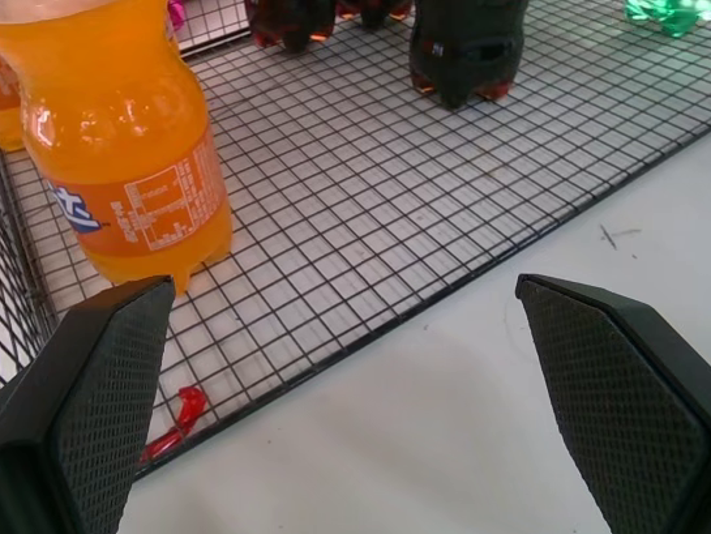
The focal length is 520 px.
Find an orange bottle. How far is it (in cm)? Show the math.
Pixel: (111, 124)
Opposite edges: (23, 137), (183, 60)
Size in pixels = sqrt((183 - 23)^2 + (137 - 60)^2) = 178 px
Actual size ≈ 5.9 cm
Depth = focal length * actual size / size in pixels = 520 * 5.9 / 178 = 17.2 cm
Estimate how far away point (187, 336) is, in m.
0.20
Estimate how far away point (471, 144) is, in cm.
26.6
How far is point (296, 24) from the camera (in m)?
0.33
